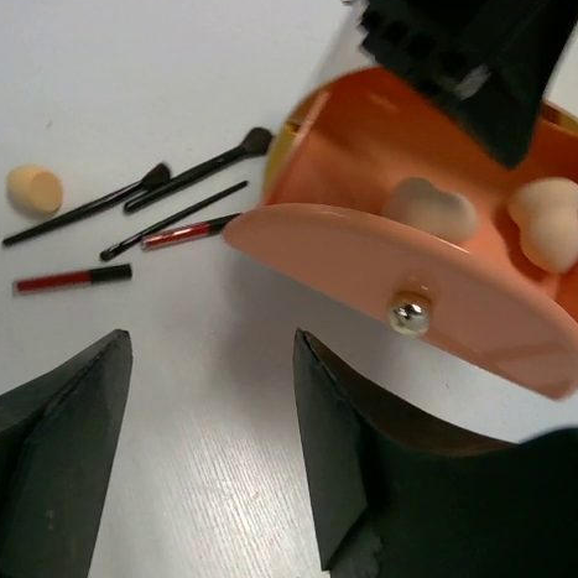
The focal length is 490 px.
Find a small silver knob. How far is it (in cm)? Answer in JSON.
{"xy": [409, 308], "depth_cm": 24.5}
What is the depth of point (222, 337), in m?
0.44
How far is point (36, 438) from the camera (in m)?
0.08
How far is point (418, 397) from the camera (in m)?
0.44
